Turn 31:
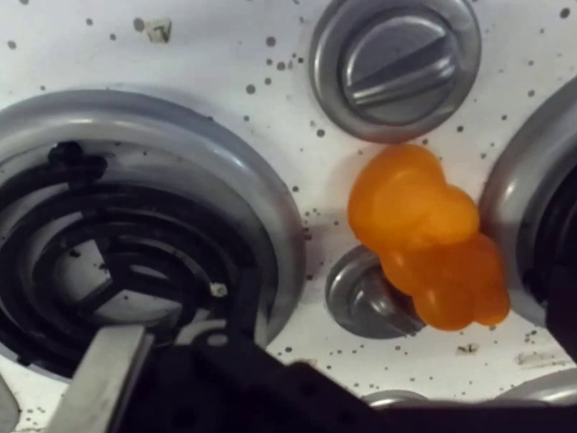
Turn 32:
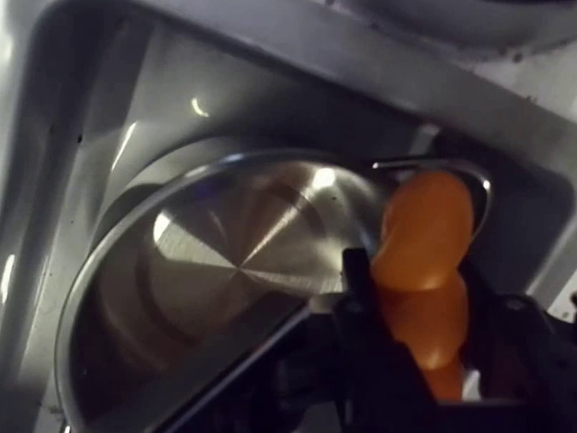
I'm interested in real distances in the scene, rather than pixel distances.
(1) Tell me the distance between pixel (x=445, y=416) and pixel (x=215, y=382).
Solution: roughly 4.2 cm
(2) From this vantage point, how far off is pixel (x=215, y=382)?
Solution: roughly 9.9 cm
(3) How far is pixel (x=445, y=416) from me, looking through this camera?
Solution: roughly 8.4 cm
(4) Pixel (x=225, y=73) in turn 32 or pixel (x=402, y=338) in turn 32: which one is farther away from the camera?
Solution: pixel (x=225, y=73) in turn 32
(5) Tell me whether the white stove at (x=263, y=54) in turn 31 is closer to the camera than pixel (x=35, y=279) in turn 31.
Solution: yes
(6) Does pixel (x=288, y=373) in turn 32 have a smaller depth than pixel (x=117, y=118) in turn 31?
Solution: yes
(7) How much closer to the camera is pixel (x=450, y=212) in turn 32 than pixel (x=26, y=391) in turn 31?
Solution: 10.9 cm
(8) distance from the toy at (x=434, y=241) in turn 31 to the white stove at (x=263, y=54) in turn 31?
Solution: roughly 8.1 cm
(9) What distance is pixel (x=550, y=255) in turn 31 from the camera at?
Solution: roughly 18.4 cm
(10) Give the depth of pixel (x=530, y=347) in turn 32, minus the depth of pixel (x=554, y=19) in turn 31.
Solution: -5.6 cm
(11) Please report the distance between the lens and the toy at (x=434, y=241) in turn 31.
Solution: roughly 17.2 cm
